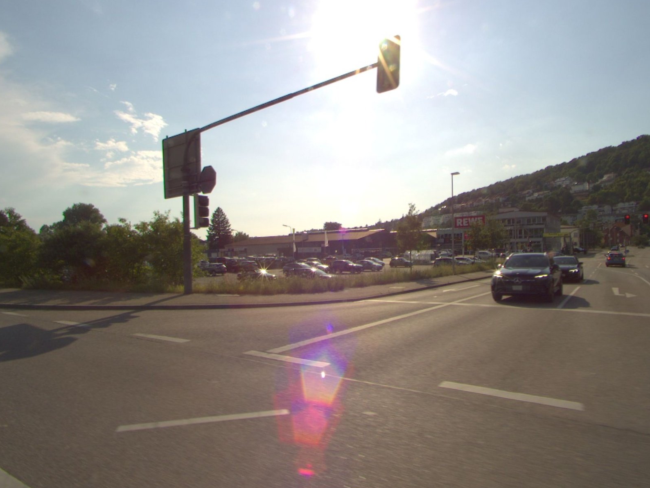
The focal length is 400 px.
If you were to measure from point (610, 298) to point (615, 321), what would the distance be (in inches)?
259

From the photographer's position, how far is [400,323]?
29.5 feet

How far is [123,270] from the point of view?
16613mm

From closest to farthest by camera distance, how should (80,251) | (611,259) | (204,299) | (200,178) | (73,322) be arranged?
1. (73,322)
2. (204,299)
3. (200,178)
4. (80,251)
5. (611,259)

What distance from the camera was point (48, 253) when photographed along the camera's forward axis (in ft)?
51.1

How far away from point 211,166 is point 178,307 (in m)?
4.86

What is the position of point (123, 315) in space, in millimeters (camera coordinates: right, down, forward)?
(-5048, 1733, 10175)

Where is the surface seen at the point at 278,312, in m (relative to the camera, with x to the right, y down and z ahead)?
(-1.29, 1.82, 11.09)

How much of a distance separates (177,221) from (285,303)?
653cm

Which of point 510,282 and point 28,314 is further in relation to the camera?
point 510,282

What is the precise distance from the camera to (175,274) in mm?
16550

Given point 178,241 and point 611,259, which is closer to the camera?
point 178,241

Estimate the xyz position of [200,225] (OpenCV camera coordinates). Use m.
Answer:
(-4.39, -0.64, 14.32)

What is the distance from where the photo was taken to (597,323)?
9.06 meters

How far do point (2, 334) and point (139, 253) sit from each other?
29.3 ft

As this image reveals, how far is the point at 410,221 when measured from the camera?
3001 centimetres

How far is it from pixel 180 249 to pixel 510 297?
42.8 ft

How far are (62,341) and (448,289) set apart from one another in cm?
1687

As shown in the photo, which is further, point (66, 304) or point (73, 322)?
point (66, 304)

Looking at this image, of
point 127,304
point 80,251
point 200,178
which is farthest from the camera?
point 80,251

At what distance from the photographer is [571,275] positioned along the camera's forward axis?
21.8 metres

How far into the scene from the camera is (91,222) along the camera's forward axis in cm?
1663

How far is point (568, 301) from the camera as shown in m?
13.5
